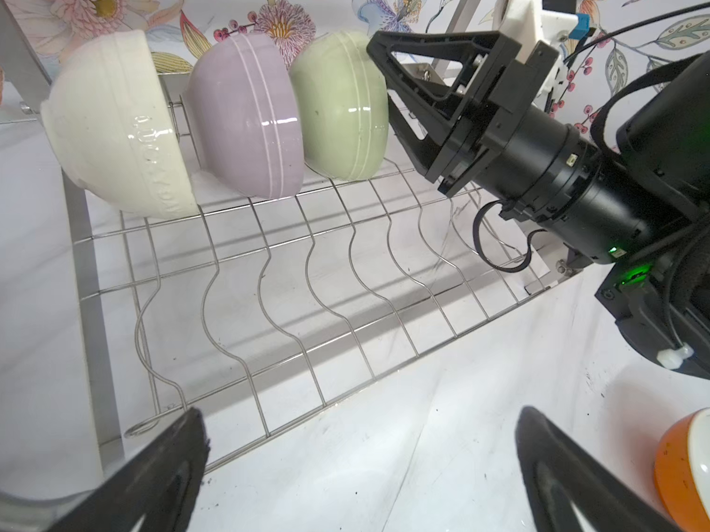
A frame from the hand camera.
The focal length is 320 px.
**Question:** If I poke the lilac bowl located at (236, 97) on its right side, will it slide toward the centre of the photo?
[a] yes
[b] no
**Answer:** b

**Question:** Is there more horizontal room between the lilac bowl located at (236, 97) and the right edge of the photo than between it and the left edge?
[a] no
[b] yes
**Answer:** b

